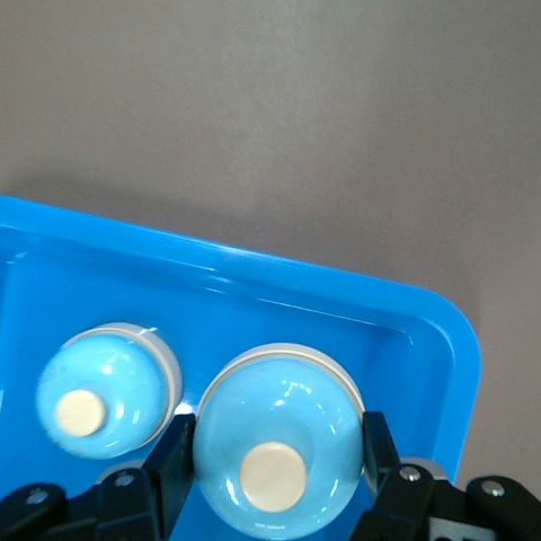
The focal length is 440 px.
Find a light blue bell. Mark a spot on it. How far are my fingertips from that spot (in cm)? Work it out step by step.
Where the fingertips would meet: pixel (278, 431), depth ≈ 16.4 cm
Light blue bell: pixel (276, 440), depth ≈ 12.6 cm
Forward = object depth - fingertip depth = 12.6 - 16.4 = -3.8 cm
Right of the fingertips ≈ 0.2 cm
Down from the fingertips ≈ -1.1 cm
Distance = √(forward² + right² + down²) = √((-3.8)² + 0.2² + (-1.1)²) = 4.0 cm
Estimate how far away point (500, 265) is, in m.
0.233
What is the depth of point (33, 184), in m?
0.226
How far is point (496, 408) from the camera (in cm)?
23.7
